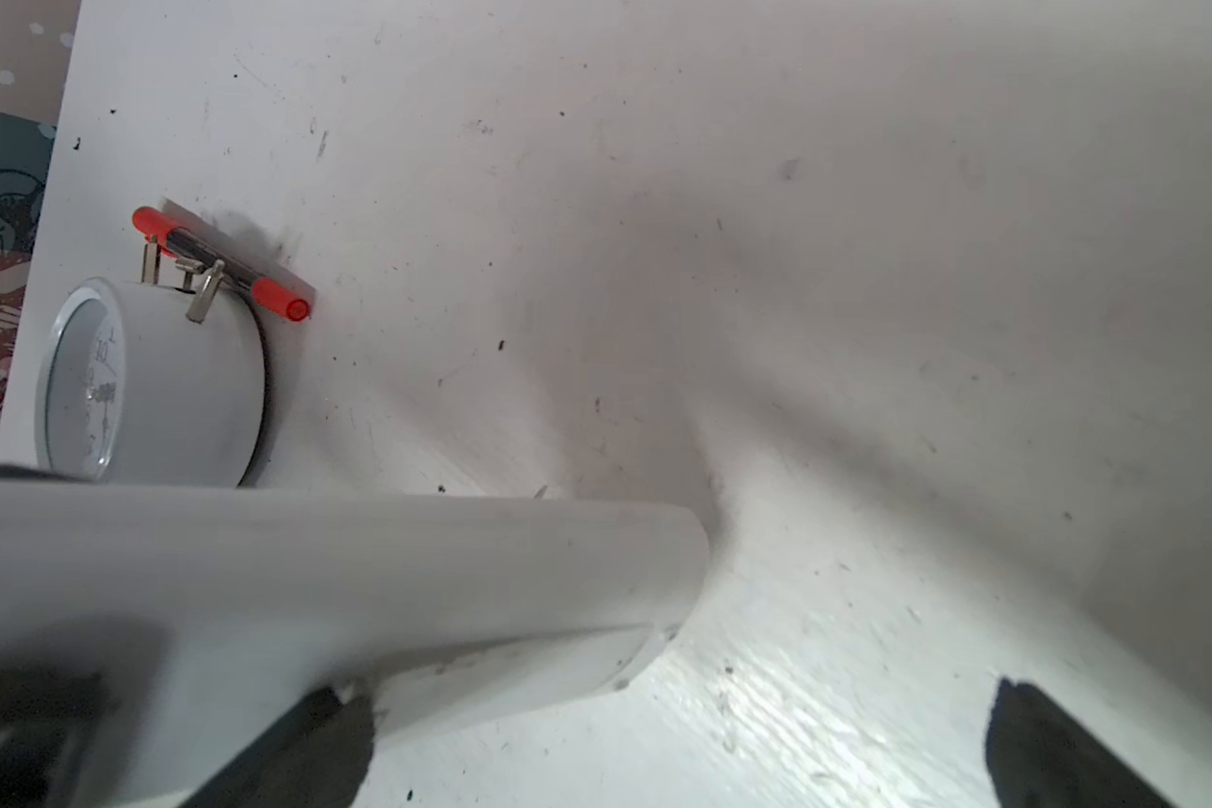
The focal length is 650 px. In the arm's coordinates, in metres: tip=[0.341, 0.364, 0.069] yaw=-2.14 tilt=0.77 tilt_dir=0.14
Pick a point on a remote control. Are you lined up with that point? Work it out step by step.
Remote control: pixel (256, 579)
Spot straight below the gripper: (807, 614)
Gap right in the image ≈ -0.033 m
Gap up in the image ≈ 0.023 m
Image right, in the arm's axes = (cos(yaw), sin(yaw)) = (cos(-2.14), sin(-2.14)) = (-0.539, -0.842)
Image up, in the arm's axes = (-sin(yaw), cos(yaw)) = (0.842, -0.539)
Move = gap right * image right + gap up * image up = -0.033 * (-0.539, -0.842) + 0.023 * (0.842, -0.539) = (0.037, 0.015) m
New position = tip + move = (0.341, 0.364) + (0.037, 0.015) = (0.378, 0.379) m
Length of the move = sqrt(0.037^2 + 0.015^2) = 0.040 m
Lined up (within 0.02 m)? 0.040 >= 0.02, so no
